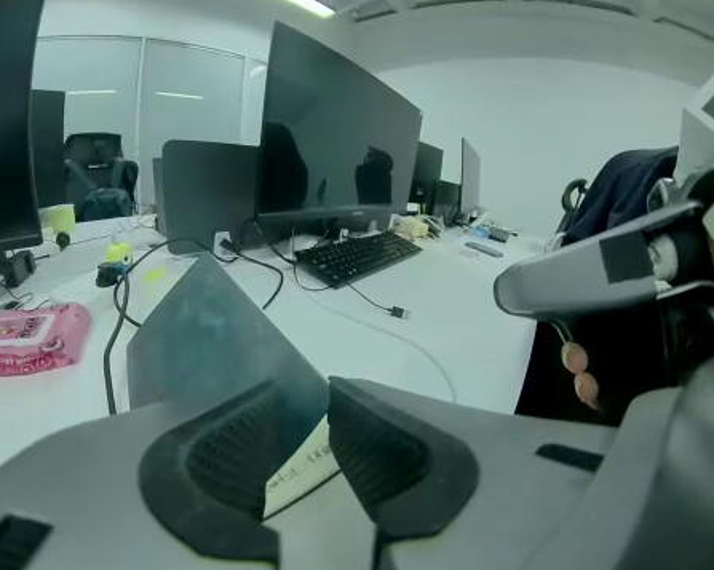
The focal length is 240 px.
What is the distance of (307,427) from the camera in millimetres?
104

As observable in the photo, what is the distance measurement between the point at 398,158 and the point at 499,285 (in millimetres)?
710

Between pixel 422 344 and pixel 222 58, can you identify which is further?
pixel 222 58

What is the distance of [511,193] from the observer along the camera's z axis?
2.529 meters

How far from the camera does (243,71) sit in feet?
6.815

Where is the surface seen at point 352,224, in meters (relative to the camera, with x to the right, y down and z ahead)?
(-0.012, -0.191, 0.752)

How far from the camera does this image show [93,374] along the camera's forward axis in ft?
0.494

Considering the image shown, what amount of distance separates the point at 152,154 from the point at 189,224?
2533 millimetres

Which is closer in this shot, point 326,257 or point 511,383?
point 511,383

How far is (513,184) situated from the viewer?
2.490 metres

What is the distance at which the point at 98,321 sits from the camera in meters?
0.209

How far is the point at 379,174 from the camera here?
66.1cm

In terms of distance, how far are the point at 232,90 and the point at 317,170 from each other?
2.973 meters

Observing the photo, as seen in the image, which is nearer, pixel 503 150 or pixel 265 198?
pixel 265 198

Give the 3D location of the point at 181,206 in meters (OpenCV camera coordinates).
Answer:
(-0.349, -0.155, 0.389)

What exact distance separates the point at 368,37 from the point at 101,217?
4.460 metres

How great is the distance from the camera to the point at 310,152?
17.14 inches

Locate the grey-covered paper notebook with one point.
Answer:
(214, 334)
